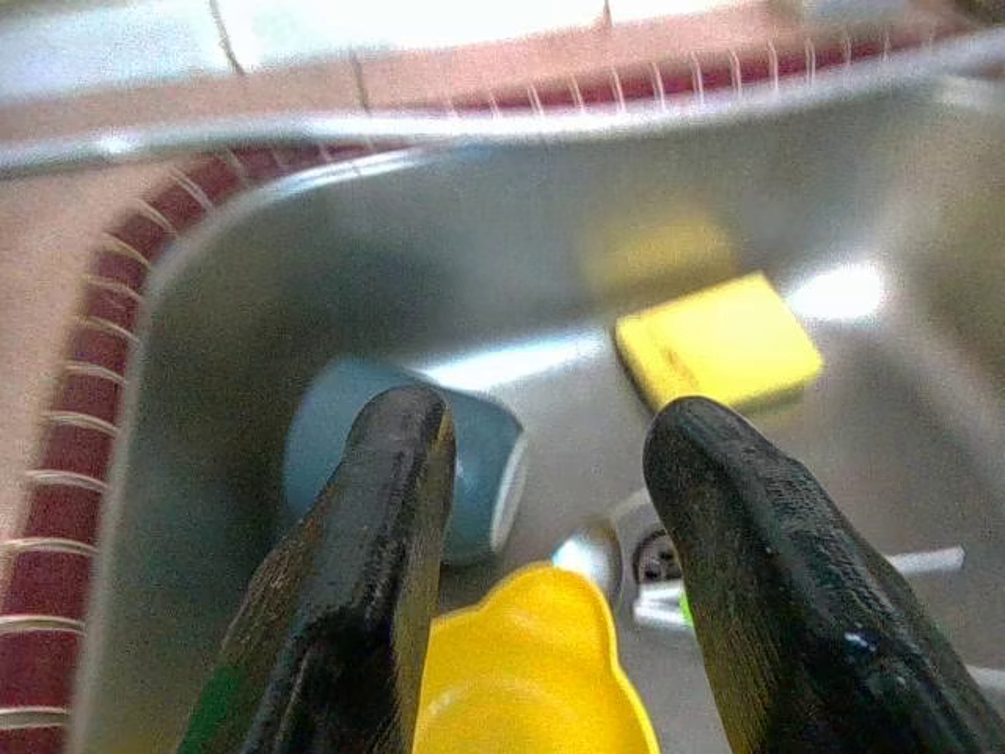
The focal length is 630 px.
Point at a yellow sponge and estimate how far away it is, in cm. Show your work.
Location: (727, 344)
Edges: (635, 379), (797, 324)
Size in the image = √((797 − 635)² + (379 − 324)²) = 171 px
Physical size ≈ 10.0 cm
Distance = focal length × physical size ÷ size in the image = 630 × 10.0 ÷ 171 = 36.8 cm
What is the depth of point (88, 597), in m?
0.154
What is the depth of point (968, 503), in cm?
31.9
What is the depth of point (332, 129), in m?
0.262
